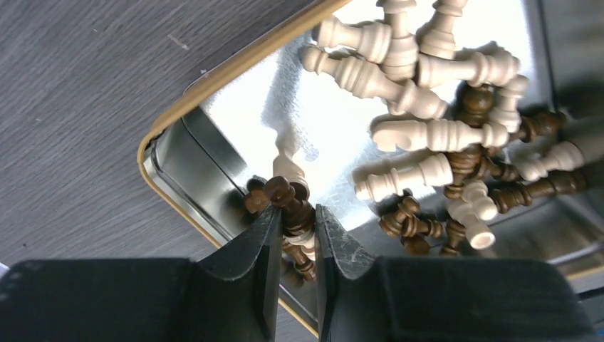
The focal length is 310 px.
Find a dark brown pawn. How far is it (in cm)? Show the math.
Pixel: (298, 210)
Opposite edges: (276, 177), (305, 231)
Apparent span = sqrt((305 - 276)**2 + (231 - 177)**2) = 61 px
True span ~ 2.7 cm
Distance = focal length * true span / apparent span = 310 * 2.7 / 61 = 13.7 cm
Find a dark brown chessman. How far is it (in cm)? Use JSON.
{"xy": [565, 182], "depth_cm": 17.5}
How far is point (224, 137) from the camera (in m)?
0.178
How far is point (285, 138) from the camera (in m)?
0.179
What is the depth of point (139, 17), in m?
0.148
